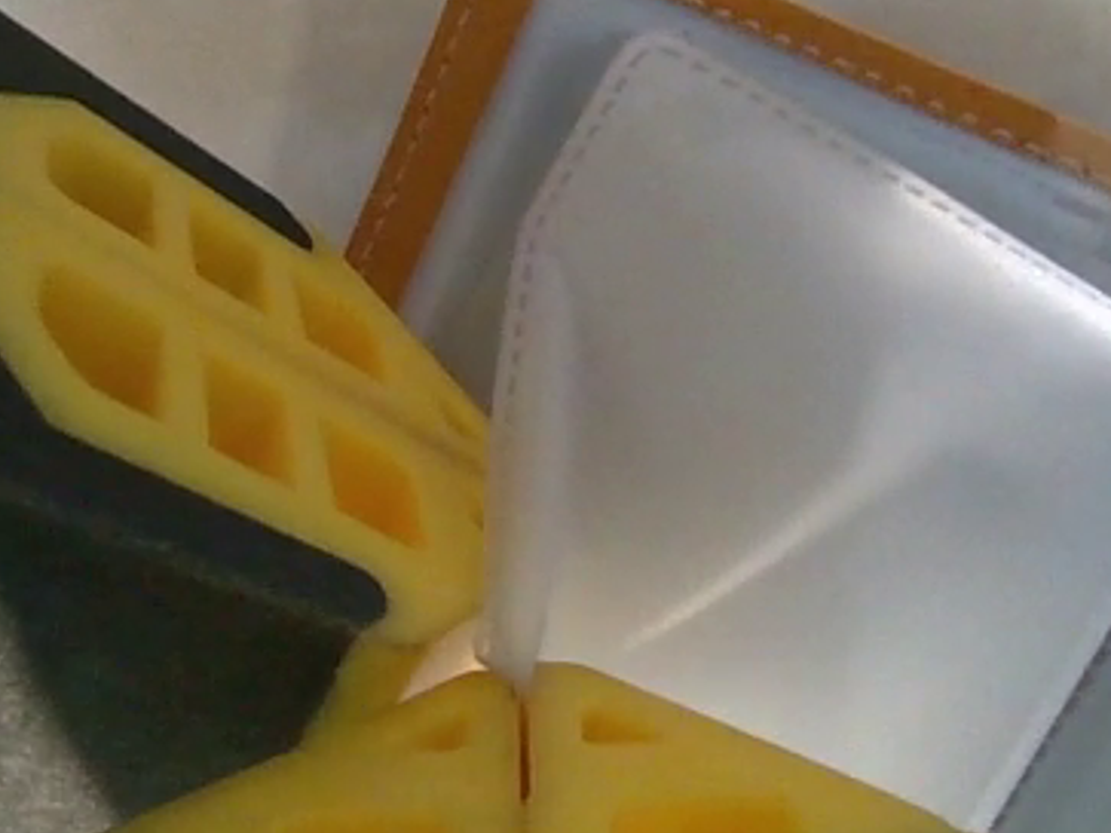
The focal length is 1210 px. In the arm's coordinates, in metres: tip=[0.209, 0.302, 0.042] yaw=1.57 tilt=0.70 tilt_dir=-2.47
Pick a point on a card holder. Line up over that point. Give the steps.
Card holder: at (451, 81)
Spot straight below the gripper: (648, 653)
Gap right in the picture: about -0.023 m
Gap up in the picture: about 0.060 m
Picture right, in the arm's axes = (cos(yaw), sin(yaw)) = (cos(1.57), sin(1.57)) = (0.001, 1.000)
Picture up, in the arm's axes = (-sin(yaw), cos(yaw)) = (-1.000, 0.001)
Move = gap right * picture right + gap up * picture up = -0.023 * (0.001, 1.000) + 0.060 * (-1.000, 0.001) = (-0.060, -0.023) m
Target = tip + move = (0.209, 0.302) + (-0.060, -0.023) = (0.149, 0.279) m
Distance to move = sqrt((-0.060)^2 + (-0.023)^2) = 0.064 m
Already lined up (within 0.02 m)? 0.064 >= 0.02, so no
